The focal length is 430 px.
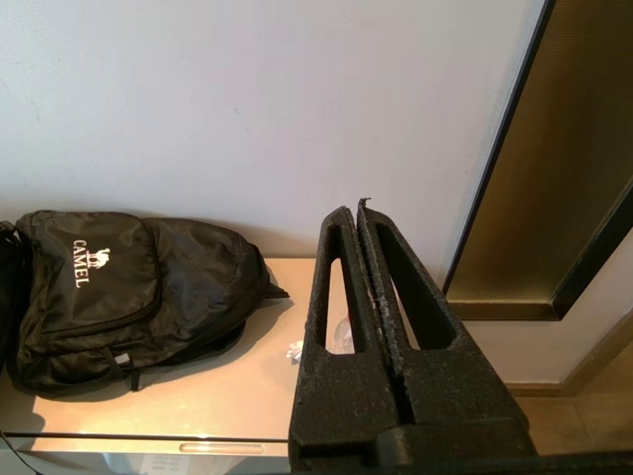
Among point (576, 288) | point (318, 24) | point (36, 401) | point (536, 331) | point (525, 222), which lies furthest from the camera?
point (536, 331)

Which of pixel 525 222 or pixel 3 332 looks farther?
pixel 525 222

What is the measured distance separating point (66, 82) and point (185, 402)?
51.9cm

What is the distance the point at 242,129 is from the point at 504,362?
1198mm

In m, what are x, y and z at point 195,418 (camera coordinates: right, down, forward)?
(-0.191, 0.285, 0.654)

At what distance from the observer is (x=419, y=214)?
2.646ft

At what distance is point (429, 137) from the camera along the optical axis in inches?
26.57

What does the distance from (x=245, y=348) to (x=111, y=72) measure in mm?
478

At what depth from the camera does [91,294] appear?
0.657 metres

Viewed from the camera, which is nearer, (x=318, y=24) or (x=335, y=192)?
(x=318, y=24)

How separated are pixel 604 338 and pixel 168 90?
4.611 feet

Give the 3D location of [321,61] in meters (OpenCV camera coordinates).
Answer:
(0.006, -0.240, 0.581)

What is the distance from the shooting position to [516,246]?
3.014 ft

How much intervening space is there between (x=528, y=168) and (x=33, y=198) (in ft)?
2.932

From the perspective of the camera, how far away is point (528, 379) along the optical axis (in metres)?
1.566

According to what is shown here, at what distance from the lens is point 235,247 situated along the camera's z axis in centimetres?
74.8

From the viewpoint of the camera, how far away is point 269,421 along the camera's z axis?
25.68 inches

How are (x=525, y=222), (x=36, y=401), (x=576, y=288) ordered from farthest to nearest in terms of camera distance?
1. (x=576, y=288)
2. (x=525, y=222)
3. (x=36, y=401)

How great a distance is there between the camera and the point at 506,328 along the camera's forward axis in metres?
1.227

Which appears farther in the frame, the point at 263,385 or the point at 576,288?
the point at 576,288

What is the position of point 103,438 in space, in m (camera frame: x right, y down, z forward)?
(-0.332, 0.313, 0.637)

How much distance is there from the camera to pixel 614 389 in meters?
1.692

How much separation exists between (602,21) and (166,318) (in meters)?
0.748
